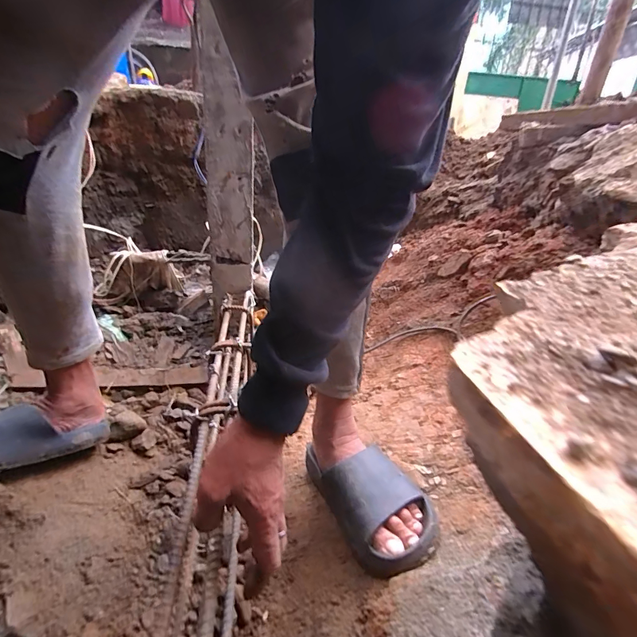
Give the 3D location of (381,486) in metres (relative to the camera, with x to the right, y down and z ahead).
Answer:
(0.080, 0.216, 0.475)

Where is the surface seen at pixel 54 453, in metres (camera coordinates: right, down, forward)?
(-0.421, 0.215, 0.555)

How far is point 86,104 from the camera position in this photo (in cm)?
41.3

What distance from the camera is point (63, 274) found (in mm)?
469

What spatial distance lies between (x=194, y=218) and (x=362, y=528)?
52.37 inches

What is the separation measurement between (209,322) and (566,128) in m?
1.137

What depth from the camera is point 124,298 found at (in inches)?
43.02

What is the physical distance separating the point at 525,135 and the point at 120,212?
139.9 cm

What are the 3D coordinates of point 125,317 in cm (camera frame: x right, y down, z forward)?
(-54.9, -0.4, 100.1)

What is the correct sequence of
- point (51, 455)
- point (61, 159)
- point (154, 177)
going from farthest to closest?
point (154, 177), point (51, 455), point (61, 159)

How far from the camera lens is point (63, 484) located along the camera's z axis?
0.554 meters

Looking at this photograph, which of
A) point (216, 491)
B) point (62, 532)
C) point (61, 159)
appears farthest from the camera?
point (62, 532)

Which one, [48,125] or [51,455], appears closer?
[48,125]

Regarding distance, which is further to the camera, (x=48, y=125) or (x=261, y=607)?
(x=261, y=607)

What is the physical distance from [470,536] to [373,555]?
11.5 centimetres

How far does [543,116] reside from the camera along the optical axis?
1051 mm

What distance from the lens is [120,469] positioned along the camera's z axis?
24.63 inches

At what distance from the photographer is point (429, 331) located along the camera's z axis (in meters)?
0.859

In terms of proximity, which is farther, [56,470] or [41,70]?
[56,470]

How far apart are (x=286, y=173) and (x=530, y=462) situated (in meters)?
0.363

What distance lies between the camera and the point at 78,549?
1.525 ft

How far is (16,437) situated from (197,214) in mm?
1117

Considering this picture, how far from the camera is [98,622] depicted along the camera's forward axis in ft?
1.328
